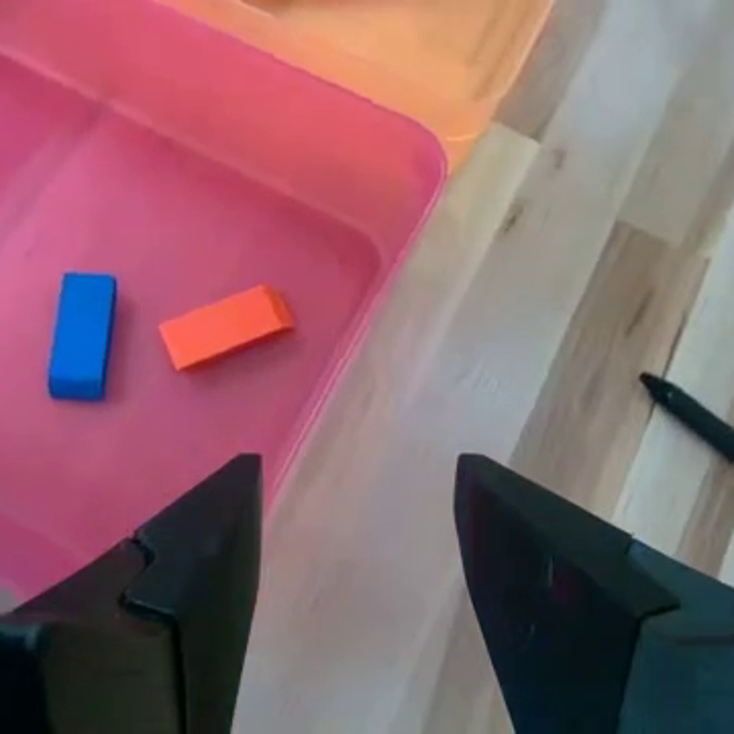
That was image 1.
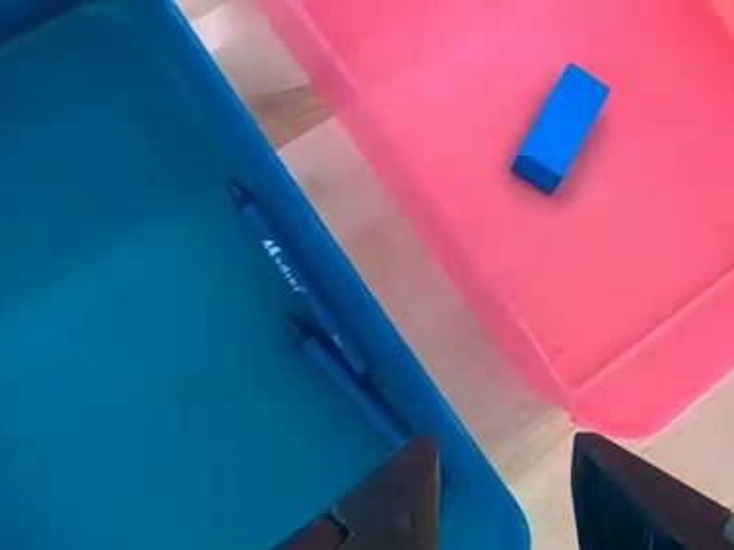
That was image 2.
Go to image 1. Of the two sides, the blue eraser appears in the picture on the left.
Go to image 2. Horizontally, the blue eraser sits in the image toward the right.
